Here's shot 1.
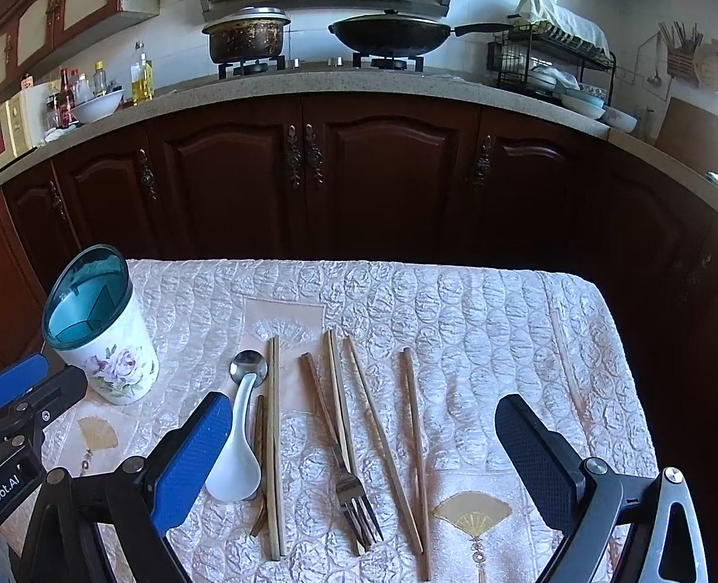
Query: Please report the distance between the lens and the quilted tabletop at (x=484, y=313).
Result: 36.1 centimetres.
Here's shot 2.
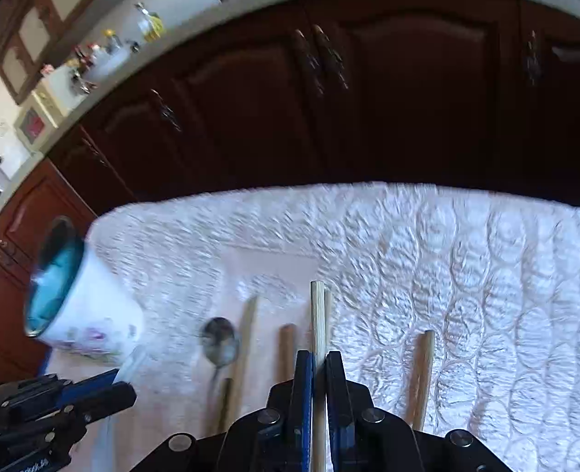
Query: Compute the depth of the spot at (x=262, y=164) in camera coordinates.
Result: 74.1 centimetres.
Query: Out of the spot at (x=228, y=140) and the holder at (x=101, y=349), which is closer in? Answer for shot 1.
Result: The holder at (x=101, y=349).
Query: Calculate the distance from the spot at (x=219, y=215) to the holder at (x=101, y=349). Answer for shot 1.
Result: 60.5 centimetres.
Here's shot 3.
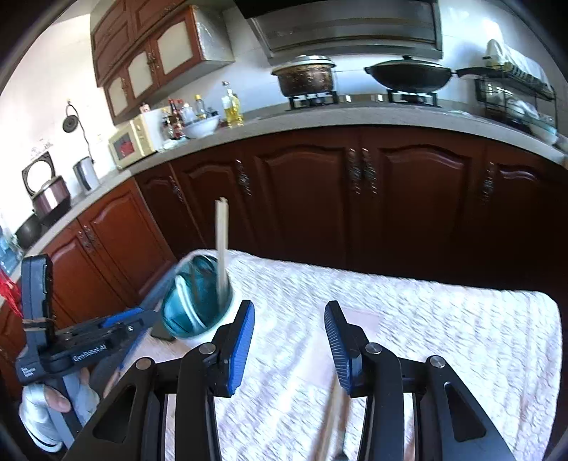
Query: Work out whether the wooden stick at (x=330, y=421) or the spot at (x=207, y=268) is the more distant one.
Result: The spot at (x=207, y=268).
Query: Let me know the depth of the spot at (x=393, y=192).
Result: 59.2 centimetres.
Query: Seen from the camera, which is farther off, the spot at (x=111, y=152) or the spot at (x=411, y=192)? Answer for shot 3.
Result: The spot at (x=111, y=152).
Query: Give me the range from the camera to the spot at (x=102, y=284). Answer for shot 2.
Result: 23.6 centimetres.
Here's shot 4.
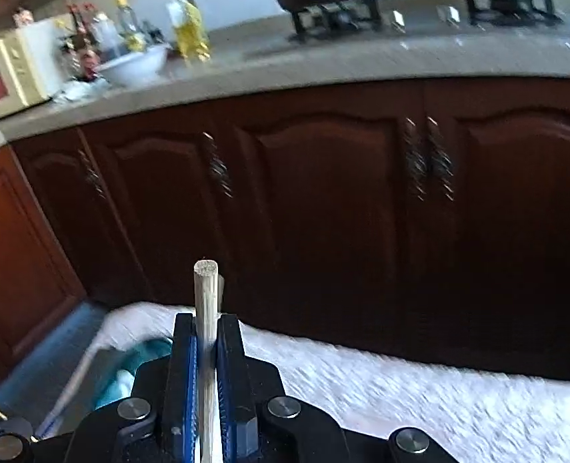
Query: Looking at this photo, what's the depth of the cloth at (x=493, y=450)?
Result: 30.6 centimetres.
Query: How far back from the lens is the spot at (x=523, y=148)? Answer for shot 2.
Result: 45.0 centimetres.
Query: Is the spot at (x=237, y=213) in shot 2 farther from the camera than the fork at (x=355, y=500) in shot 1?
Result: Yes.
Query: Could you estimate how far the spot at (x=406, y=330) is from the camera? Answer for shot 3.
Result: 27.5 centimetres.
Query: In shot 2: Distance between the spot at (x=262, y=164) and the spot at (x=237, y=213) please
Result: 50.4 centimetres.
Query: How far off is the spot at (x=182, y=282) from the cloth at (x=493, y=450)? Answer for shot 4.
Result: 94.5 centimetres.
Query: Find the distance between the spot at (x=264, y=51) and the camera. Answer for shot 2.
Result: 50.1 centimetres.
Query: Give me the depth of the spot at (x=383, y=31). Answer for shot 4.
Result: 67.8 centimetres.
